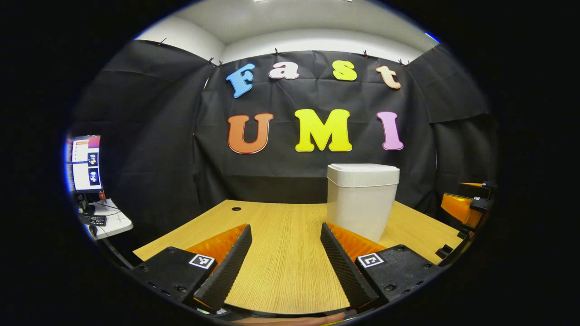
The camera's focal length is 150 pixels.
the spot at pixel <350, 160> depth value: 797 millimeters.
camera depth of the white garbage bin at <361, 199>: 304 millimeters.
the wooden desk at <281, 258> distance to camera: 319 millimeters.
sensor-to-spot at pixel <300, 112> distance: 833 millimeters.
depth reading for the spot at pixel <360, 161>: 784 millimeters.
